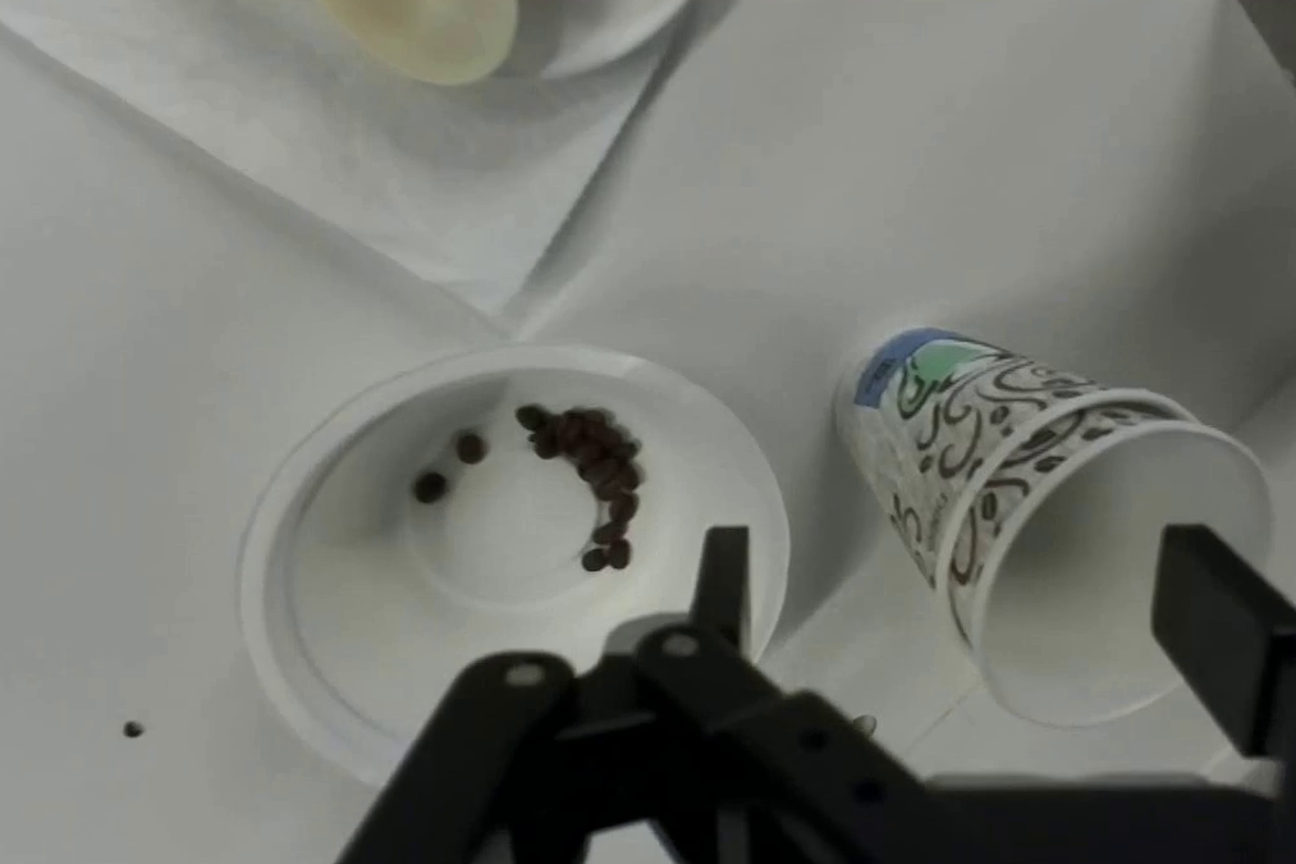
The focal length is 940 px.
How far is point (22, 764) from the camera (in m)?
0.30
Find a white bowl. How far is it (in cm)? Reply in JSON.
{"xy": [392, 585], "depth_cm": 30.8}
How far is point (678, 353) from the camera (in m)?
0.32
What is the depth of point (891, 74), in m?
0.30
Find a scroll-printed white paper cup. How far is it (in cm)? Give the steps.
Position in the image: (1034, 470)
Edge pixels: (925, 577), (1193, 418)
Apparent span = √((1193 - 925)² + (577 - 418)²) = 312 px
Real span ≈ 7.9 cm
Distance from the camera = focal length × real span / apparent span = 940 × 7.9 / 312 = 23.8 cm
